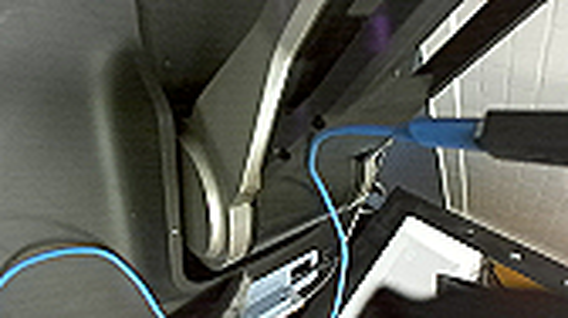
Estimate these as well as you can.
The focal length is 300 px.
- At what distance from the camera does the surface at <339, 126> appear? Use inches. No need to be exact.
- That's 7 in.
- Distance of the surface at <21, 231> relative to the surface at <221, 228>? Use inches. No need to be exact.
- 5 in
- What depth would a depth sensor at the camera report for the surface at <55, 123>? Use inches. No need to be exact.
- 8 in or so.
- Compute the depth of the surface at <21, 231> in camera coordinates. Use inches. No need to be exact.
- It's about 8 in away.
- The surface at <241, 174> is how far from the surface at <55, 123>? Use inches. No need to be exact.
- ~5 in
